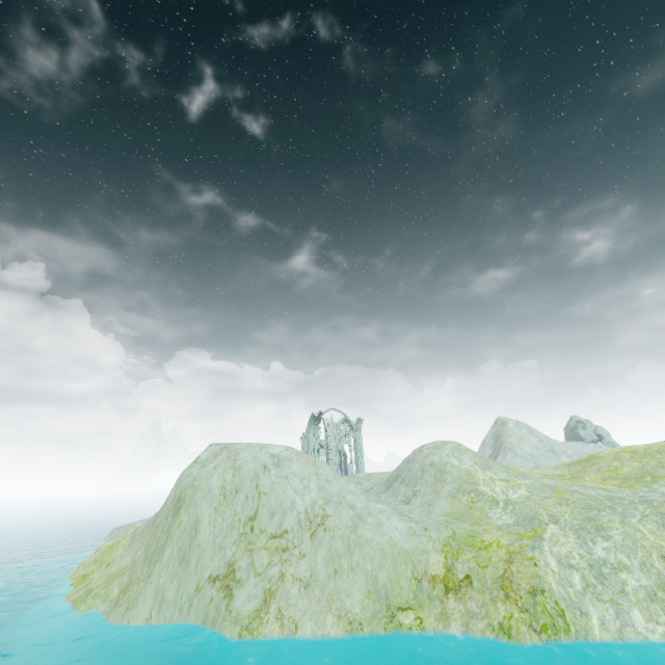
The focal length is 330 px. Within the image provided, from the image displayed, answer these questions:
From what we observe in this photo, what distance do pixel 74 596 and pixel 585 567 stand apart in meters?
28.1

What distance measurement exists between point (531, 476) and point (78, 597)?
2936 cm

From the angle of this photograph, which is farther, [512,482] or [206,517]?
[512,482]

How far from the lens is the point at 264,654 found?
44.4 feet

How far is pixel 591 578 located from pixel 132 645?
2098 centimetres

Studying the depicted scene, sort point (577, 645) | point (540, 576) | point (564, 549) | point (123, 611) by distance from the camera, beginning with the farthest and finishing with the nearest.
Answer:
point (123, 611), point (564, 549), point (540, 576), point (577, 645)

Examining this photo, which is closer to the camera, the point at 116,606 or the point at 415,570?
the point at 415,570

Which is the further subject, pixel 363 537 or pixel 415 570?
pixel 363 537

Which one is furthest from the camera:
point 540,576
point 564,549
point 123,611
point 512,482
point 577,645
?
point 512,482

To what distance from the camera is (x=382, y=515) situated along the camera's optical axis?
61.5ft

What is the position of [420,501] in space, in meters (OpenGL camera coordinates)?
(5.83, -11.20, -22.06)

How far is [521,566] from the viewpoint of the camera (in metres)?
15.0

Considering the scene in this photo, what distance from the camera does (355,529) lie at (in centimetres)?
1769

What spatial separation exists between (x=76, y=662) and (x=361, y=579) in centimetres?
1377

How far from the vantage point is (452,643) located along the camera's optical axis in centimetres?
1321

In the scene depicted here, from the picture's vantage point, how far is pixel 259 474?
2102 centimetres

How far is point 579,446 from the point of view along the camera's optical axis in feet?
203

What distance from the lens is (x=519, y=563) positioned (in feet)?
49.8

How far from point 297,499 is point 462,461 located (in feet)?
39.7

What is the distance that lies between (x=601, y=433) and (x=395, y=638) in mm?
68992

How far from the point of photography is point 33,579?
116 ft

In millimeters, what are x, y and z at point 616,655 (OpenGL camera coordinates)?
(10236, -11621, -11977)

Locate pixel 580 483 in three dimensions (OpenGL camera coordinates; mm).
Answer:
(18342, -11190, -24609)
